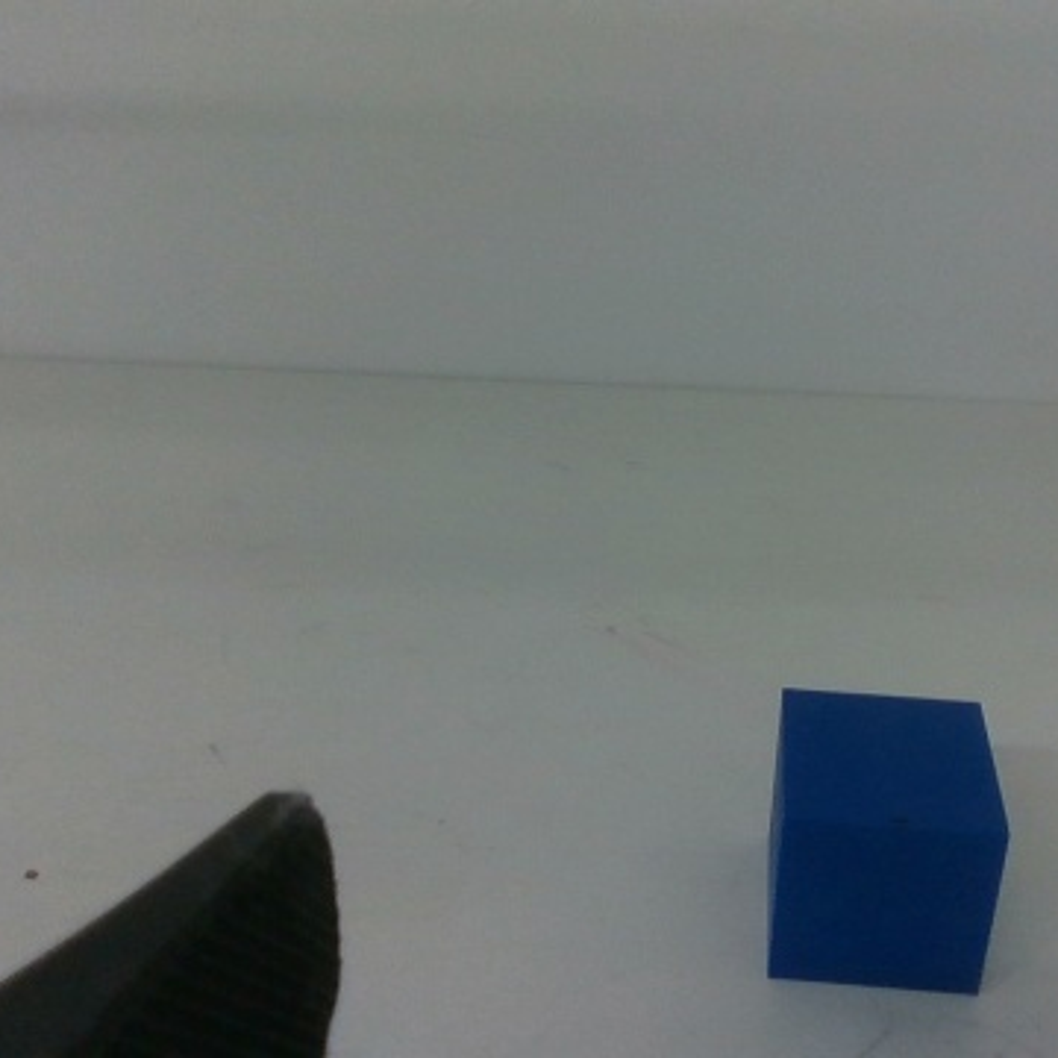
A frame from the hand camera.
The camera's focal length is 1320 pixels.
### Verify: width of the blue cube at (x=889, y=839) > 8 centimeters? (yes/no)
no

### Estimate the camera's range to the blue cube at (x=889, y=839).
28.6 centimeters

